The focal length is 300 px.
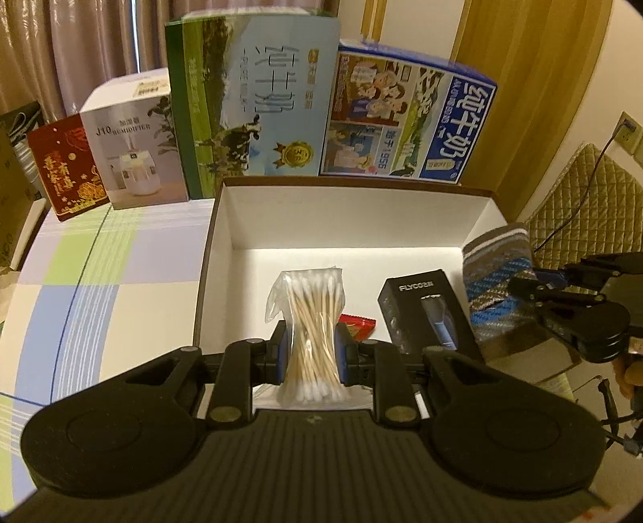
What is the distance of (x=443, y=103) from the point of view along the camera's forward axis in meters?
0.400

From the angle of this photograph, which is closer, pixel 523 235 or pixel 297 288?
pixel 297 288

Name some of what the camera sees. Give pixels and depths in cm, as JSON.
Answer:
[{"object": "black boxed shaver", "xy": [425, 309], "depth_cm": 30.2}, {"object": "open brown box", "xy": [342, 188], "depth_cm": 32.1}, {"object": "checked tablecloth", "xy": [100, 257], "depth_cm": 34.9}]

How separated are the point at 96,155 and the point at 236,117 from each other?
0.696 feet

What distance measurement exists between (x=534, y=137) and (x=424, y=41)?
39.8cm

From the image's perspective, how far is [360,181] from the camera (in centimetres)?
31.9

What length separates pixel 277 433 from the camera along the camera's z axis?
54 mm

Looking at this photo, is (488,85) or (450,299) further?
(488,85)

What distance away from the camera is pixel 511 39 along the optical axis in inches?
15.02

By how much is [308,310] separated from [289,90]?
0.970ft

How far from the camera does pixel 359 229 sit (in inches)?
14.77

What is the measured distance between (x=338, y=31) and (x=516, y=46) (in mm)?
439

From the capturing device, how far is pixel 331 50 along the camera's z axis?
11.69 inches

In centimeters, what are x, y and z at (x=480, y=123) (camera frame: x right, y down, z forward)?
(29.0, -22.9, 42.6)

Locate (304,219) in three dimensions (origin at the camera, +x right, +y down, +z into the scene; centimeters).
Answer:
(-1.0, -4.3, 35.3)

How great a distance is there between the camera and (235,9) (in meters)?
0.274

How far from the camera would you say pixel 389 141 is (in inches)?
17.91

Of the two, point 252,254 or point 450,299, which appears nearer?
point 450,299
